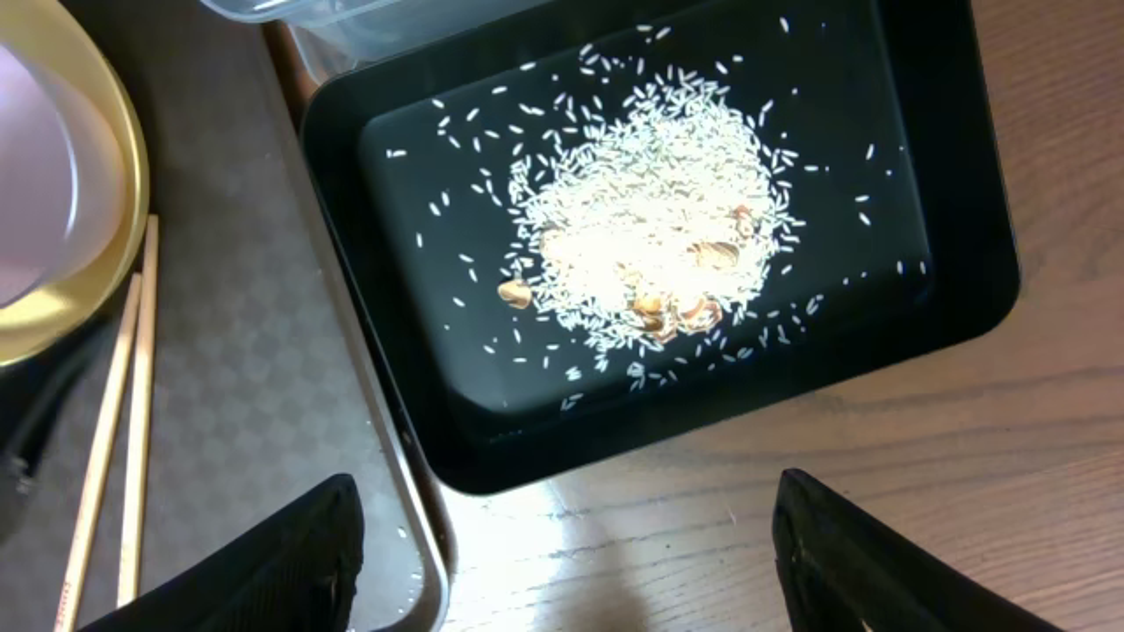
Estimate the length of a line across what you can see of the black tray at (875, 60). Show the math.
Real span ≈ 27.8 cm
Opposite edges: (355, 303), (986, 97)
Span in the image = √((986 - 355)² + (303 - 97)²) = 664 px
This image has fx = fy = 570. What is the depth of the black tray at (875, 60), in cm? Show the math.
Depth = focal length × real span / span in the image = 570 × 27.8 / 664 = 23.9 cm
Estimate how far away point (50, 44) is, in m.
0.235
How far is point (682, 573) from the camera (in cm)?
31.2
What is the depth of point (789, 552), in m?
0.090
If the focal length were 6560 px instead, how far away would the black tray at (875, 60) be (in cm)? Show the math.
Depth = focal length × real span / span in the image = 6560 × 27.8 / 664 = 274.7 cm
